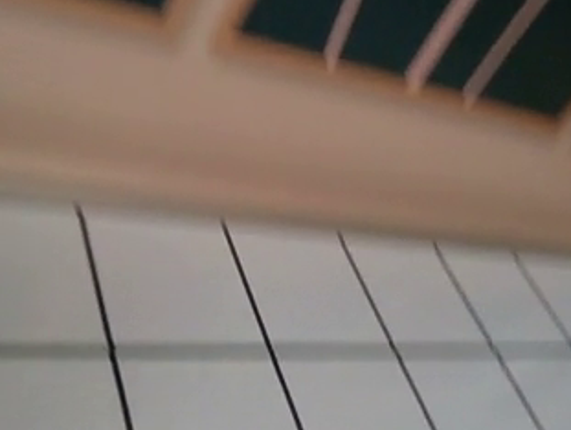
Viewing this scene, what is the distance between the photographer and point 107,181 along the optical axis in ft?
1.500

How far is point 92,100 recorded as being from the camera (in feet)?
1.366

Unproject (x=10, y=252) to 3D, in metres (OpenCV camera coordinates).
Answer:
(-0.146, 0.020, 0.373)

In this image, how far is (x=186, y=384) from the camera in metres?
0.374

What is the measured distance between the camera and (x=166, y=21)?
15.56 inches

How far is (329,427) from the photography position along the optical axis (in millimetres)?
406

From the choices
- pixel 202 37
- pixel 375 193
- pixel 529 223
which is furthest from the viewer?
pixel 529 223

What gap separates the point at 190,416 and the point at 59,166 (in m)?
0.177

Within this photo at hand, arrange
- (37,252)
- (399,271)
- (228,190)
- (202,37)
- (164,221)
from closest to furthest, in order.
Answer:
(37,252)
(202,37)
(164,221)
(228,190)
(399,271)

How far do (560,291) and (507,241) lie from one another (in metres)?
0.064

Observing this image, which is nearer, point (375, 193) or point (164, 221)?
point (164, 221)

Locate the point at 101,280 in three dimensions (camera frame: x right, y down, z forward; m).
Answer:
(-0.101, 0.036, 0.393)

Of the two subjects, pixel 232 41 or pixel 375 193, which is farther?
pixel 375 193

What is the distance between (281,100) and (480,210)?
266 mm

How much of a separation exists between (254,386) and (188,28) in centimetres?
20.2

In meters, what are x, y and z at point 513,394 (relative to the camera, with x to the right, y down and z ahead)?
(0.158, 0.125, 0.516)

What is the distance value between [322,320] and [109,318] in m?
0.145

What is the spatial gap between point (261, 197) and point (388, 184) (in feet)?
0.363

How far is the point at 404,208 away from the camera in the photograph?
612 millimetres

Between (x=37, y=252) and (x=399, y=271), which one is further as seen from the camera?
(x=399, y=271)

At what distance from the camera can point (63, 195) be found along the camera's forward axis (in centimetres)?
42.3

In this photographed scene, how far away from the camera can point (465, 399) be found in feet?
1.587

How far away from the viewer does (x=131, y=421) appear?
34.2 centimetres
